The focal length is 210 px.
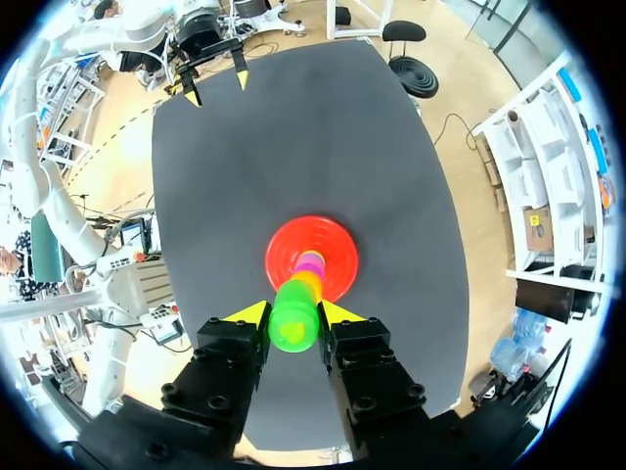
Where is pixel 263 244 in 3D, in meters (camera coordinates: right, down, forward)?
(-0.073, 0.030, 0.398)

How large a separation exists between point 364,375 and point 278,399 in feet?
1.59

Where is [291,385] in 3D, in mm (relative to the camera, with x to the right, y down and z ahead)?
(-21, 356, 373)

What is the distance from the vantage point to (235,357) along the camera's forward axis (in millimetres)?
68

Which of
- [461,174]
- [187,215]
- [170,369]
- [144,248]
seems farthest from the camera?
[170,369]

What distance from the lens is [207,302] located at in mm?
406

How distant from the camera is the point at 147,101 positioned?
140.2 cm

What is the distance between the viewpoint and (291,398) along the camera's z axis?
0.37m

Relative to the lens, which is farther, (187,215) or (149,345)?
(149,345)

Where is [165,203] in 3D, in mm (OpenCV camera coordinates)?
(-334, -63, 429)

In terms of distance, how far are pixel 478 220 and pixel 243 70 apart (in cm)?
153.4

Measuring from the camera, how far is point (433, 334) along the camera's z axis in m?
0.35

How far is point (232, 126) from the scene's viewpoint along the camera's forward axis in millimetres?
417

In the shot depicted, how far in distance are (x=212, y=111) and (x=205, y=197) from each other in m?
0.23

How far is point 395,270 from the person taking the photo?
368mm

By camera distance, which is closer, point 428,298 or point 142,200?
point 428,298

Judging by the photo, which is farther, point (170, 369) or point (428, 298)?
point (170, 369)

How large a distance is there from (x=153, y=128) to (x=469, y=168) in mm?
1744

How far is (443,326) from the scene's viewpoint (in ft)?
1.13

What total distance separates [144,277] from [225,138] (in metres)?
0.51

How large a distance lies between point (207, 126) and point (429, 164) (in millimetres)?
519

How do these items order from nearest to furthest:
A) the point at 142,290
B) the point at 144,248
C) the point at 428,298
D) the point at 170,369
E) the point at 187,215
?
the point at 428,298 → the point at 187,215 → the point at 142,290 → the point at 144,248 → the point at 170,369

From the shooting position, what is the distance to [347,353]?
0.235 feet
